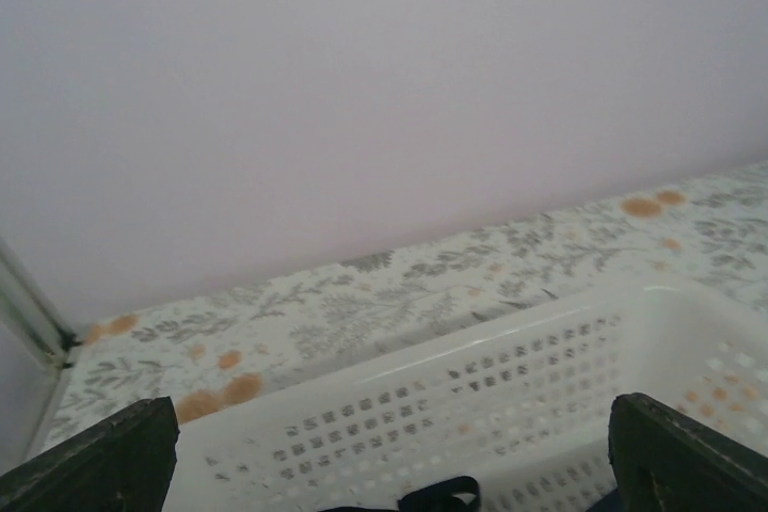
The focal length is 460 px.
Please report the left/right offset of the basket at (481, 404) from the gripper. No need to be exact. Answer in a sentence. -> The lateral move that lines the hand up with the basket is 6 cm right.
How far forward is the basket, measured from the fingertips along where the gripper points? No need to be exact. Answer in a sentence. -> The along-axis distance from the fingertips to the basket works out to 14 cm.
